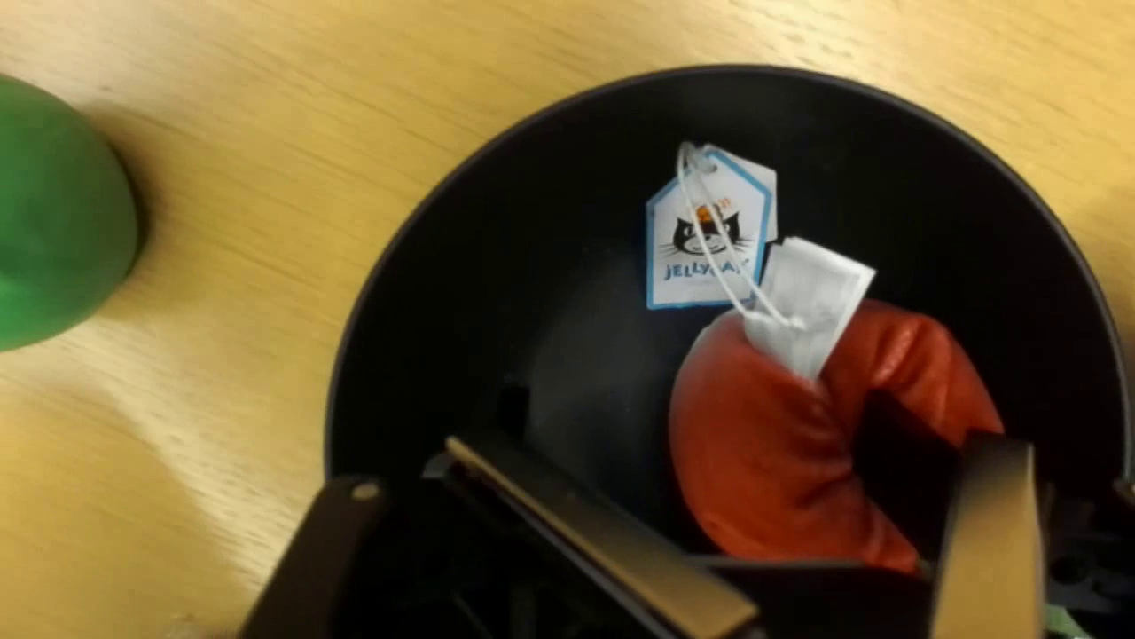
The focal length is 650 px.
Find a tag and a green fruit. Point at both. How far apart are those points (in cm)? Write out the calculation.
Tag: pixel (684, 285), depth ≈ 18.3 cm
Green fruit: pixel (68, 216), depth ≈ 16.9 cm
Offset in the image plane ≈ 16.3 cm
Depth offset = 18.3 − 16.9 = 1.4 cm
Total distance = √(offset in the image plane² + depth offset²) = √(16.3² + 1.4²) = 16.4 cm
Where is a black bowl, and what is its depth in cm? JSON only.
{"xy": [502, 303], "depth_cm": 18.5}
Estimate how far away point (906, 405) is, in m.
0.14
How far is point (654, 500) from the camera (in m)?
0.20
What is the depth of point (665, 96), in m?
0.14
